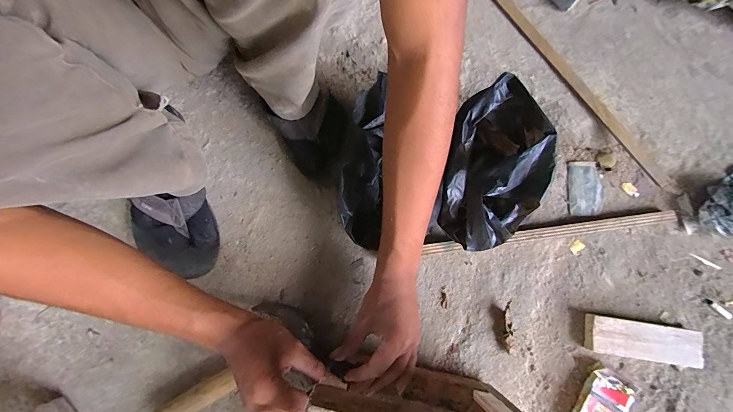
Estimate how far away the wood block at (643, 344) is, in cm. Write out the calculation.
Edge pixels: (584, 331), (703, 351)
True span ≈ 16.8 cm
Span in pixels = √((703 - 584)² + (351 - 331)²) = 121 px
Focal length ≈ 320 px
Distance from the camera = focal length · true span / span in pixels = 320 · 16.8 / 121 = 44.4 cm
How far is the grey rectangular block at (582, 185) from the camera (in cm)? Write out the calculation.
Edge pixels: (585, 161), (584, 216)
True span ≈ 8.5 cm
Span in pixels = √((585 - 584)² + (216 - 161)²) = 55 px
Distance from the camera = focal length · true span / span in pixels = 320 · 8.5 / 55 = 49.5 cm
